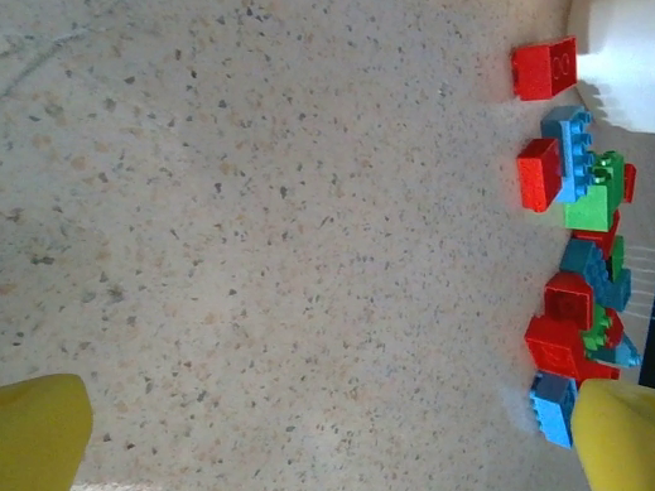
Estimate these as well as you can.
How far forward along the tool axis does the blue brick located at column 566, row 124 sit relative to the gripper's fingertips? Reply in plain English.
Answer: The forward distance from the fingertips along the tool axis to the blue brick located at column 566, row 124 is 260 millimetres.
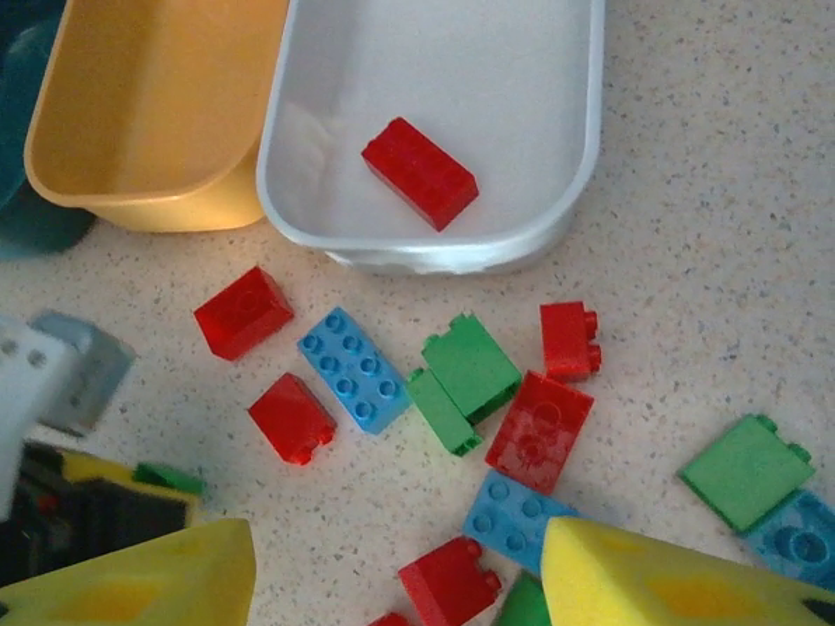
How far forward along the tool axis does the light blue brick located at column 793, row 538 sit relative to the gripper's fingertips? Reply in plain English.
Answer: The forward distance from the fingertips along the tool axis to the light blue brick located at column 793, row 538 is 86 millimetres.
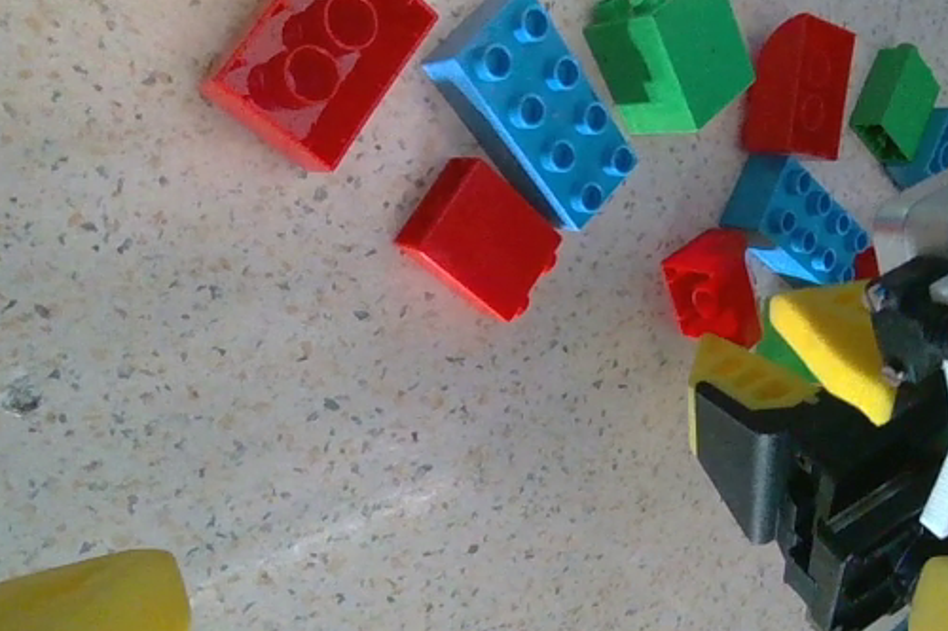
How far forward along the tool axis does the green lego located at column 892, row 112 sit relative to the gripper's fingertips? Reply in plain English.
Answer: The forward distance from the fingertips along the tool axis to the green lego located at column 892, row 112 is 253 millimetres.
